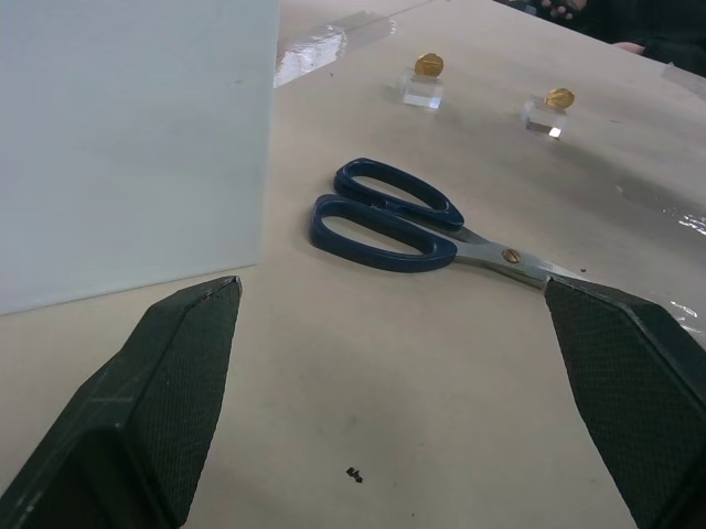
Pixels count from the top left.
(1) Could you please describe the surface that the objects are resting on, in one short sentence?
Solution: The objects are on a flat, pale beige surface.
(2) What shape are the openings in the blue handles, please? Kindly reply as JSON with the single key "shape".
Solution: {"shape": "elongated oval"}
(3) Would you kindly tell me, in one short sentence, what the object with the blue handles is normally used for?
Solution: It is normally used for cutting things such as paper or fabric.
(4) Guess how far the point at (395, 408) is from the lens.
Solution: 153mm.
